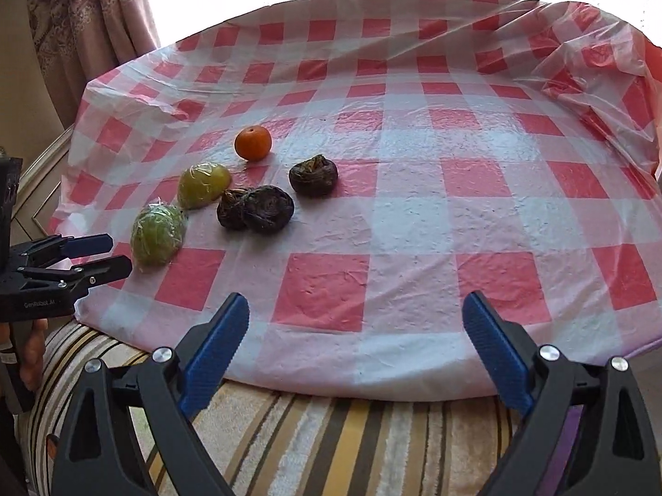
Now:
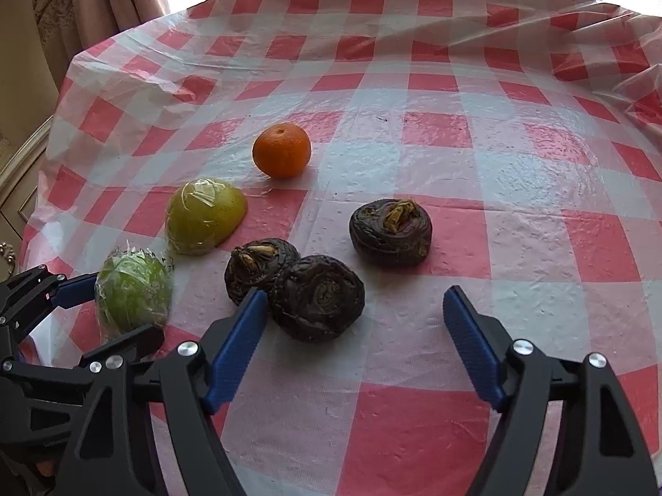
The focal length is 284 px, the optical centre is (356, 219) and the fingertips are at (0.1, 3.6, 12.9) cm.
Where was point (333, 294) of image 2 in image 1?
[275, 203]
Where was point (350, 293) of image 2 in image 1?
[284, 203]
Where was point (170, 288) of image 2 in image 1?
[184, 226]
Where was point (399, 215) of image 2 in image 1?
[313, 163]
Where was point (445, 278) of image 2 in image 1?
[344, 198]
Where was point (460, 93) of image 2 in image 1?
[385, 95]
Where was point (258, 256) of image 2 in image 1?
[235, 194]
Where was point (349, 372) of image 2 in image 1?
[284, 248]
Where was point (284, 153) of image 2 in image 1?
[253, 142]
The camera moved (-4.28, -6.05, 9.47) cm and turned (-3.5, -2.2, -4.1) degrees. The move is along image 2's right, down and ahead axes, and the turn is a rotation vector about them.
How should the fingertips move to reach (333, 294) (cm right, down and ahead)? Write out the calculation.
Same point in image 1: (275, 203)
Lens distortion: small
Without the rotation = (275, 203) rotated by (3.5, 2.2, 4.1) degrees = (288, 180)
Parallax in y = 180 - 294 = -114 px
Pixels from centre = 180 - 219 = -39 px
Depth = (focal length × move down - pixels from centre × move ahead) / parallax = (284 × (-6.05) - (-39) × 9.47) / (-114) = (-1718.2 - (-369.33)) / (-114) = -1348.87 / (-114) = 11.8 cm
Right of the camera = (x - centre x) × depth / focal length = (333 - 356) × 11.8 / 284 = -1.0 cm
Down from the camera = (y - centre y) × depth / focal length = (294 - 219) × 11.8 / 284 = 3.1 cm
Offset = (right, down, depth) - fingertips = (-1.0, 3.1, 11.8) - (0.1, 3.6, 12.9) = (-1.1, -0.5, -1.1) cm
Would the fingertips close on that exact spot? yes
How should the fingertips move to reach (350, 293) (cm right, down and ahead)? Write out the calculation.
Same point in image 1: (284, 203)
Lens distortion: small
Without the rotation = (284, 203) rotated by (3.5, 2.2, 4.1) degrees = (297, 181)
Parallax in y = 181 - 293 = -112 px
Pixels from centre = 181 - 219 = -38 px
Depth = (focal length × move down - pixels from centre × move ahead) / parallax = (284 × (-6.05) - (-38) × 9.47) / (-112) = (-1718.2 - (-359.86)) / (-112) = -1358.34 / (-112) = 12.1 cm
Right of the camera ≈ -0.3 cm
Down from the camera ≈ 3.3 cm
Offset = (right, down, depth) - fingertips = (-0.3, 3.3, 12.1) - (0.1, 3.6, 12.9) = (-0.4, -0.3, -0.8) cm
Would the fingertips close on that exact spot? yes
